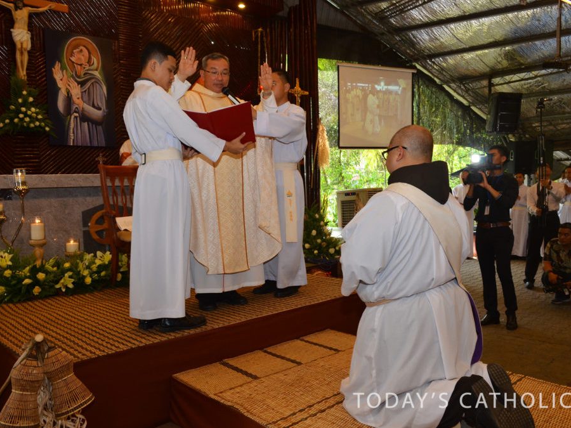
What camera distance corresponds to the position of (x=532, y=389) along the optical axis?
2837 mm

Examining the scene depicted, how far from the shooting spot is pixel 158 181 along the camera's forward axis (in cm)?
323

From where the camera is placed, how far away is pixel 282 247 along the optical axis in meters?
4.18

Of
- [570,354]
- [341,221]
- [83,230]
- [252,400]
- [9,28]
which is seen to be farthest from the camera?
[341,221]

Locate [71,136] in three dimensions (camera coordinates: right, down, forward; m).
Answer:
(-3.16, -1.15, 7.81)

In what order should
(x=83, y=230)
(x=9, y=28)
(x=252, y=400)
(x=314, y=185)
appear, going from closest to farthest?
1. (x=252, y=400)
2. (x=83, y=230)
3. (x=9, y=28)
4. (x=314, y=185)

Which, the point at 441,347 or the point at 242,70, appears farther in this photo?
the point at 242,70

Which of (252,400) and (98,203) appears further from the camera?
(98,203)

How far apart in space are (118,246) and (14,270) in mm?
855

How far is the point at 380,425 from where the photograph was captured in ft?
7.66

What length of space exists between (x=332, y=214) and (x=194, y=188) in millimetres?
10606

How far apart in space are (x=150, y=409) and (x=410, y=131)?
210cm

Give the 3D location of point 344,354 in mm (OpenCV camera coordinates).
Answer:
(381, 901, 3418)

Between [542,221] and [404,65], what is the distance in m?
7.15

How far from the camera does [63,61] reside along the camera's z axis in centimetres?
769

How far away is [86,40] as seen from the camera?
7894 millimetres

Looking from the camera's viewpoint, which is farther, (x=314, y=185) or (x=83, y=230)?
(x=314, y=185)

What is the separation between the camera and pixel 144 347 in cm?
299

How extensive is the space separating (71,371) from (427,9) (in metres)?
11.1

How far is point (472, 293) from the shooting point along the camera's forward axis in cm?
723

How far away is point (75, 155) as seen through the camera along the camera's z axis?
7.91 metres

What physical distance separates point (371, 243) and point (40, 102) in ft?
22.3

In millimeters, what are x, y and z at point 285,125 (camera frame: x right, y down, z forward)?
(2, -661, 3949)
